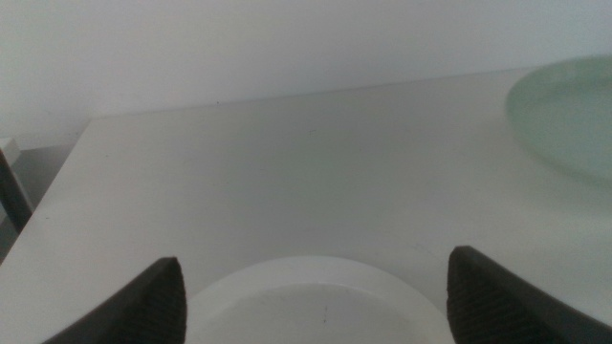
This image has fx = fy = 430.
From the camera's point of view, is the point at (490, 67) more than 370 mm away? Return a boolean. True
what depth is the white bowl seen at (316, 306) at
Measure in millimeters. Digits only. 305
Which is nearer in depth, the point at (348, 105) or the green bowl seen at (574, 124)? green bowl seen at (574, 124)
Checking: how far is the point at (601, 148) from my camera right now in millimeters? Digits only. 461
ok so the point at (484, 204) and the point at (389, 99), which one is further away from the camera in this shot point at (389, 99)
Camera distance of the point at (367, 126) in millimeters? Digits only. 550
